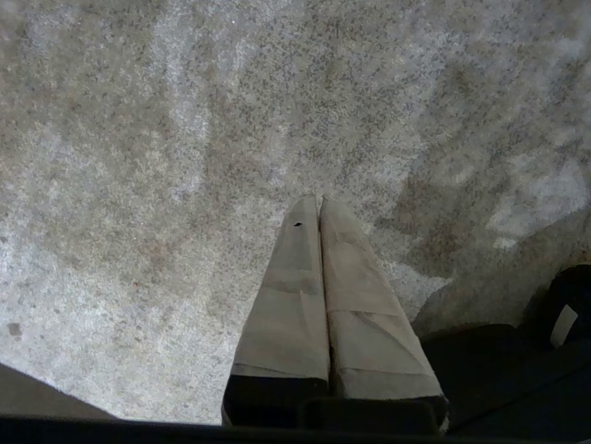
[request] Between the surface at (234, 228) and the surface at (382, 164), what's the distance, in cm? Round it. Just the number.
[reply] 18
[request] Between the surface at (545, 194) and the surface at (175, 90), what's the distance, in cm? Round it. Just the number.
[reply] 41
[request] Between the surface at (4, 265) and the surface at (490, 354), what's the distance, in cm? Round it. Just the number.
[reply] 58
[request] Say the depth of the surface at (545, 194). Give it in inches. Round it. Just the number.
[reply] 17
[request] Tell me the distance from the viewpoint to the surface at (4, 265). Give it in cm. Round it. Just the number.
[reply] 48
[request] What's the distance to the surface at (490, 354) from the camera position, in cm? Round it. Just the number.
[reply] 43
